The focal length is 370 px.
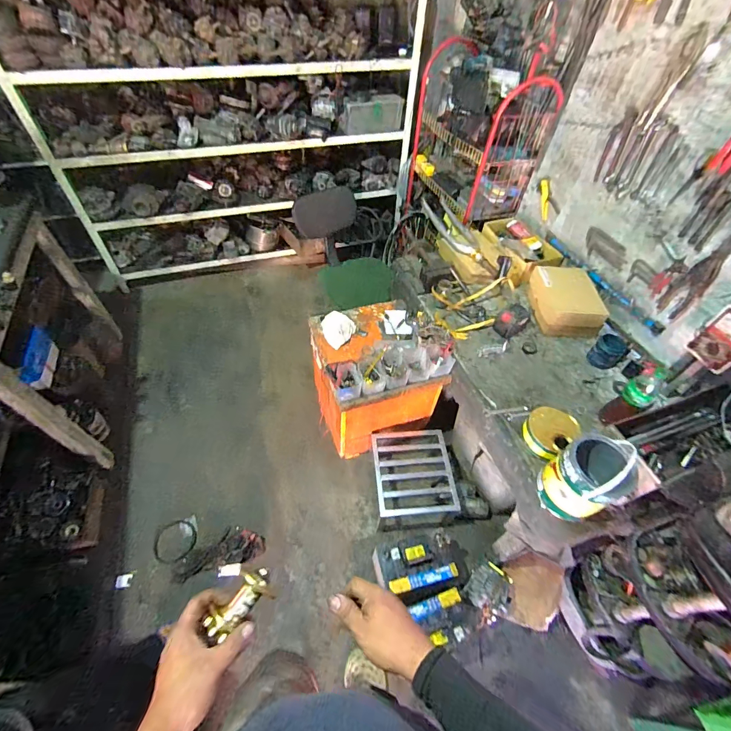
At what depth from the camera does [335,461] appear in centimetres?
168.7

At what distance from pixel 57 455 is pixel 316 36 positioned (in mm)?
2103

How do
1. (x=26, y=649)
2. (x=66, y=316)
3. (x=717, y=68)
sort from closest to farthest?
(x=717, y=68) < (x=26, y=649) < (x=66, y=316)

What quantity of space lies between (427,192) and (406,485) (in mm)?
1812

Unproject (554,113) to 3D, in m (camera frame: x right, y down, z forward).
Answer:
(0.782, -1.043, 1.542)

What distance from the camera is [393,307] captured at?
1.694 m

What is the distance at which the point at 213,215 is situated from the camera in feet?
7.222

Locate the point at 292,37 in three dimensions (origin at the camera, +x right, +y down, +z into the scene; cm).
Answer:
(-32.6, -145.9, 166.0)

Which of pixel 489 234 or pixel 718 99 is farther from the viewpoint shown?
pixel 489 234

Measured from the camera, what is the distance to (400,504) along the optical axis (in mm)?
1599

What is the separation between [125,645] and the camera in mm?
1249

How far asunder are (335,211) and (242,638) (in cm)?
203.7

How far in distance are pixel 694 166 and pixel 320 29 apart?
1.666 m

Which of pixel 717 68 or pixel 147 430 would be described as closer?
pixel 717 68

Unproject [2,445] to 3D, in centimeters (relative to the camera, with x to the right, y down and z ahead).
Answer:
(-118.2, 26.0, 121.6)

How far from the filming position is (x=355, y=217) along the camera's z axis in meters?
2.216

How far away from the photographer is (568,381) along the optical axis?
1.365m

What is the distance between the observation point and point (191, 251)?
2.268 meters

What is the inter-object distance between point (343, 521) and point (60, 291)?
1573 millimetres

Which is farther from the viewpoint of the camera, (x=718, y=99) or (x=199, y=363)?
(x=199, y=363)

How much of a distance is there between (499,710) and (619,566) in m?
0.923

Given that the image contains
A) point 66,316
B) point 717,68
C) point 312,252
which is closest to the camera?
point 717,68

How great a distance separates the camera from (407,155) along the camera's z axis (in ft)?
7.116
